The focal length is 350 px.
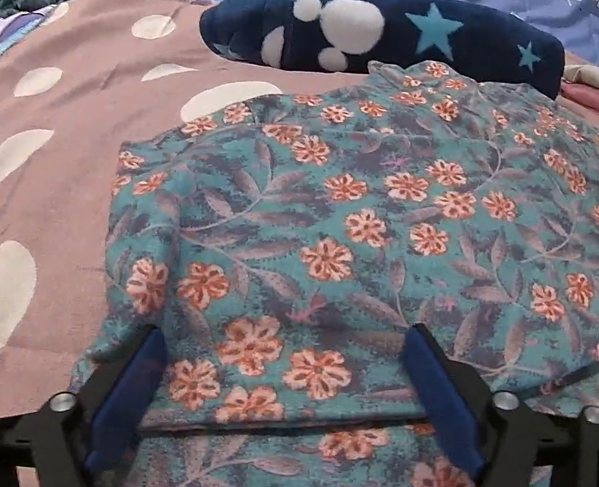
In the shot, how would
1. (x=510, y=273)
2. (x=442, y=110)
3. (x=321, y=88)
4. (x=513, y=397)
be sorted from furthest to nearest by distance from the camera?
(x=321, y=88) → (x=442, y=110) → (x=510, y=273) → (x=513, y=397)

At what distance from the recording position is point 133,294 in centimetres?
10.5

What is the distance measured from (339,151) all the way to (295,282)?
0.256ft

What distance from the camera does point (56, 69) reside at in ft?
1.111

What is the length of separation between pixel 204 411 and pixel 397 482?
58 mm

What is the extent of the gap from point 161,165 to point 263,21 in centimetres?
23.1

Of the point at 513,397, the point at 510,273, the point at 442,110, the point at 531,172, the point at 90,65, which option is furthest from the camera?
the point at 90,65

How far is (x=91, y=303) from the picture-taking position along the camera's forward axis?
0.405ft

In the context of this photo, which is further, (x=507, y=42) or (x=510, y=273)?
(x=507, y=42)

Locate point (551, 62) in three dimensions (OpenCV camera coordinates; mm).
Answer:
(246, -172, 240)

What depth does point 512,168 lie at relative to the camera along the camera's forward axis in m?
0.163

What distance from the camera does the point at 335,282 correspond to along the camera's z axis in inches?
4.68

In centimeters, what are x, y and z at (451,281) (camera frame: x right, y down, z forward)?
(5.6, 1.4, 12.1)

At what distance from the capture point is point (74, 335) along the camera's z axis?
114 mm

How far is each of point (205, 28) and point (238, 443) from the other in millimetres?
370

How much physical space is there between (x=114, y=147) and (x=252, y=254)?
138 millimetres

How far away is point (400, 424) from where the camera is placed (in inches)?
3.50

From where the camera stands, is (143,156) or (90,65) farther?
(90,65)

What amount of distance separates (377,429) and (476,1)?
100.4cm

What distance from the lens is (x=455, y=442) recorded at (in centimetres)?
7.1

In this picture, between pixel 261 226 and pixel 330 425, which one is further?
pixel 261 226

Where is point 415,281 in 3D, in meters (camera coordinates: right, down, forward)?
(0.041, 0.014, 0.120)

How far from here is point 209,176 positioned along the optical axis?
0.152 m
